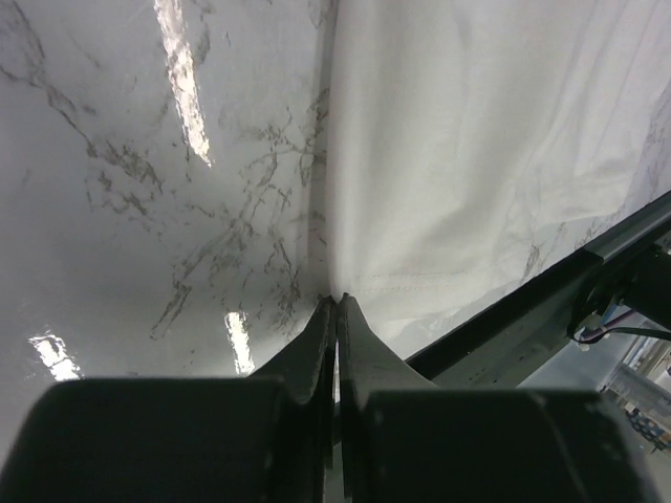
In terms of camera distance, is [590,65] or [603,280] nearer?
[590,65]

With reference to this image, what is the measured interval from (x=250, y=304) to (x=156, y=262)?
0.116 ft

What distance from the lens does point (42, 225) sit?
0.084 metres

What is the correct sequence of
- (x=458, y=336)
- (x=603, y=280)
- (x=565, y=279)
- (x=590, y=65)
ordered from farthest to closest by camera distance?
(x=603, y=280) > (x=565, y=279) > (x=458, y=336) > (x=590, y=65)

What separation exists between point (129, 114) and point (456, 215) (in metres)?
0.123

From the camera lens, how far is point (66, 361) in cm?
10.3

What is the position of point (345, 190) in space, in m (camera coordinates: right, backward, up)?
(0.001, -0.125, 0.019)

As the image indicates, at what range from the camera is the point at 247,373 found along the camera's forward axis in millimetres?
148

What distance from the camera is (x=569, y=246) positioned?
0.931 ft

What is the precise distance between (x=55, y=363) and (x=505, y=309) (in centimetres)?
27.0

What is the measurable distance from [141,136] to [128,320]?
0.049 m

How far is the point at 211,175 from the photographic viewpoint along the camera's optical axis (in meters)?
0.100

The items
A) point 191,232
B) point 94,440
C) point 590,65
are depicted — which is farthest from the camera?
point 590,65

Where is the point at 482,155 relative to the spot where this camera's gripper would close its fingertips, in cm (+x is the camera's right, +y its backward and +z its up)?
(5.7, -1.0, 5.7)

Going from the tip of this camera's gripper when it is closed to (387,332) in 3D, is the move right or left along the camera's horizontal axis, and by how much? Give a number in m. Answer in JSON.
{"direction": "right", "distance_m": 0.022}

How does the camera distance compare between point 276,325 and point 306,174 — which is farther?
point 276,325

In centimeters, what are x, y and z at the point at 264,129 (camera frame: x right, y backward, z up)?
(-1.9, -10.3, 3.1)

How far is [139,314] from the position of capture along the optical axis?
0.357 feet

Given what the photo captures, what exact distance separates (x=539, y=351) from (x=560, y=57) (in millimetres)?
281

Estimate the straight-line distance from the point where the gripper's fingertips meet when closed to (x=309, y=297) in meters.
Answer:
0.010

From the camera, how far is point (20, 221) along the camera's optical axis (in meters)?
0.081

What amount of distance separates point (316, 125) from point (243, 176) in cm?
2.4

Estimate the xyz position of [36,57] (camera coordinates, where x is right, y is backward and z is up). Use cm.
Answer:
(-5.3, -7.0, 3.4)

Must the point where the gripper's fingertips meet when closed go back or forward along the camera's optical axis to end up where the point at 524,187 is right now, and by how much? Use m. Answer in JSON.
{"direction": "forward", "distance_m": 0.042}

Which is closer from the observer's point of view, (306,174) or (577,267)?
(306,174)

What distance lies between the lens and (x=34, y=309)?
9.2 centimetres

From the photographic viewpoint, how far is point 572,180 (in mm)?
221
